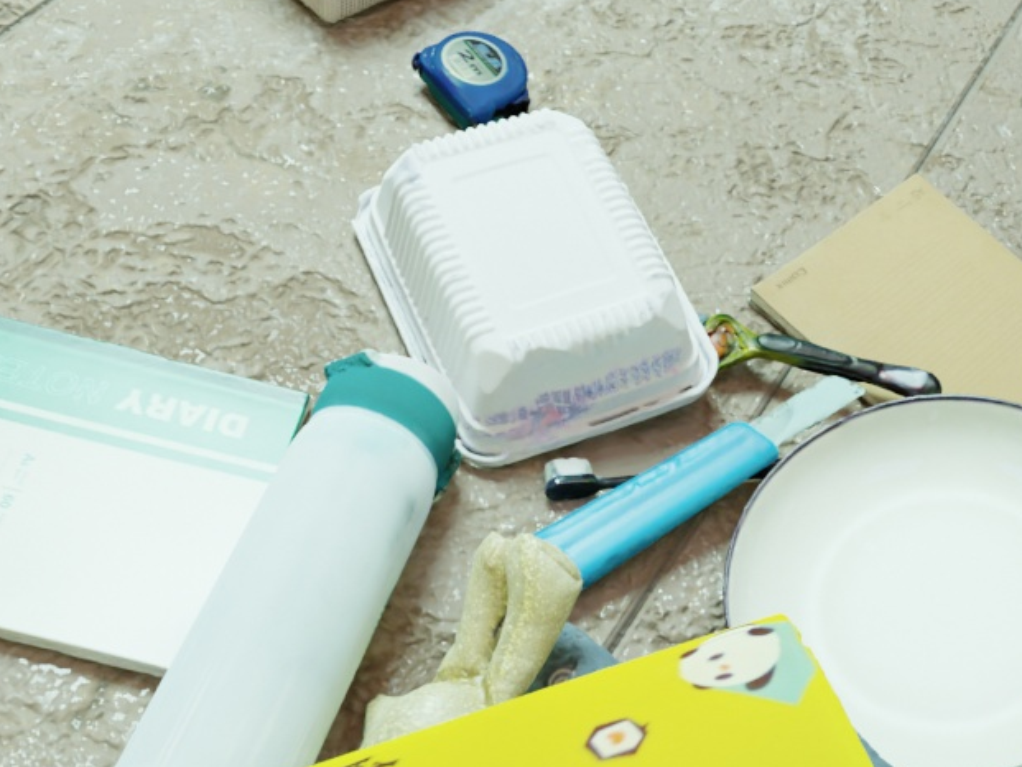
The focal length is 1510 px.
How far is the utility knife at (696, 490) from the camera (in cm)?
69.2
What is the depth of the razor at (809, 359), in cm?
75.1
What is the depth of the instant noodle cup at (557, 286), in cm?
72.1
